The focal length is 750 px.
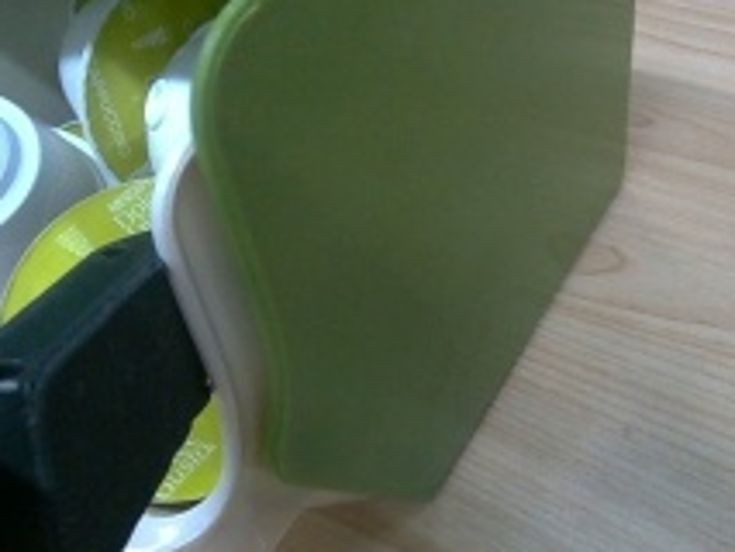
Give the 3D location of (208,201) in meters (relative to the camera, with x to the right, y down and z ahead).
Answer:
(-0.016, -0.008, 0.078)

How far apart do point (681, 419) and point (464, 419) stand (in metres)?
0.052

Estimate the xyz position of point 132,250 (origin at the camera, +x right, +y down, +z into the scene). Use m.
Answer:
(-0.025, -0.003, 0.082)

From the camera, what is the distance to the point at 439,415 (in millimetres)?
159

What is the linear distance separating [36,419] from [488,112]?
9.7 cm

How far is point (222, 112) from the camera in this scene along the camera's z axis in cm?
7.6

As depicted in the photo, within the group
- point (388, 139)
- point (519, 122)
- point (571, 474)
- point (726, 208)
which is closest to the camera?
point (388, 139)

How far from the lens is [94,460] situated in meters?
0.068

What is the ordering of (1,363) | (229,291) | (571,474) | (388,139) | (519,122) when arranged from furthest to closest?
(571,474)
(519,122)
(388,139)
(229,291)
(1,363)

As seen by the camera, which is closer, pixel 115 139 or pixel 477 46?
pixel 477 46

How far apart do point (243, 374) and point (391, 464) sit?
0.202ft

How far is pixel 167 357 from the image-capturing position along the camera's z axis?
0.080 meters

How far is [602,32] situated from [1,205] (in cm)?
13.4

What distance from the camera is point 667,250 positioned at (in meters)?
0.207

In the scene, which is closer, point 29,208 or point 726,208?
point 29,208

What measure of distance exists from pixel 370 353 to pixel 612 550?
7.6 cm

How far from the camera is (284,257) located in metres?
0.089

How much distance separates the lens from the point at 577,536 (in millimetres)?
161

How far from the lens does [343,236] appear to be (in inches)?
4.25

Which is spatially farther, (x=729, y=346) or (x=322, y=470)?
(x=729, y=346)

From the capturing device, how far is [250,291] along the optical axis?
0.086m

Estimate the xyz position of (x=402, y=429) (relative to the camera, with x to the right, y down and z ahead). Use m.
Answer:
(0.007, 0.029, 0.145)

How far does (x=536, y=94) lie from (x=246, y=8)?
3.44 inches
